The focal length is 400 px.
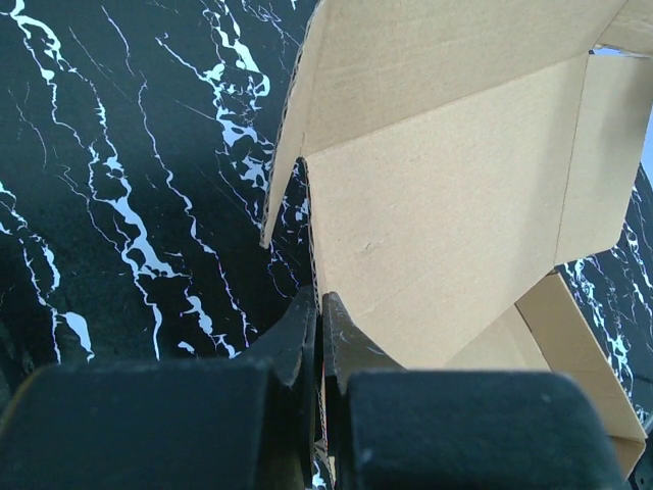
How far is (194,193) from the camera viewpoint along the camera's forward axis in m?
0.286

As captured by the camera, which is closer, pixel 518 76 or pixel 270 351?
pixel 270 351

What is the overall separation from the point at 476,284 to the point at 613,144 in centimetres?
15.6

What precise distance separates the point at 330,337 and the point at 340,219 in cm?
8.3

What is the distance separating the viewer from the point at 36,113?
0.819 ft

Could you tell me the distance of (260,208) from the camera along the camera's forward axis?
0.307 meters

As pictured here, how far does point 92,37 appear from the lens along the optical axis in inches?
10.78

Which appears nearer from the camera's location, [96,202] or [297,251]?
[96,202]

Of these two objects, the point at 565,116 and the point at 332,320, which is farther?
the point at 565,116

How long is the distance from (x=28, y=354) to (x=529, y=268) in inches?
12.51

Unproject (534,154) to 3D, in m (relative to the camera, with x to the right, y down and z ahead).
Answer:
(0.127, -0.058, 0.243)

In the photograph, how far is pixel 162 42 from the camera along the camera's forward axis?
0.972ft

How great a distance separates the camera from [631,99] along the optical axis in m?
0.274

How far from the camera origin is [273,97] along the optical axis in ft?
1.089

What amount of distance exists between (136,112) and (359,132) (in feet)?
0.639

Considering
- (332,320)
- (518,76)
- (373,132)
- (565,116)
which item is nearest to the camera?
(332,320)

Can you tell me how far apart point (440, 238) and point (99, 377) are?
19.6 centimetres

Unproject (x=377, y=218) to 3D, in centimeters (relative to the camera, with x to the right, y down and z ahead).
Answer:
(2.2, -1.4, 18.2)

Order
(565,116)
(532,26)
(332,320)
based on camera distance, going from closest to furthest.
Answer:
(332,320) < (532,26) < (565,116)

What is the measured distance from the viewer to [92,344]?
0.789 ft

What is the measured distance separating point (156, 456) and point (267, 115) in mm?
323

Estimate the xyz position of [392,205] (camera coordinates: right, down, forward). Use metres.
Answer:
(0.030, -0.020, 0.186)

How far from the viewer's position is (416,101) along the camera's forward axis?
171mm
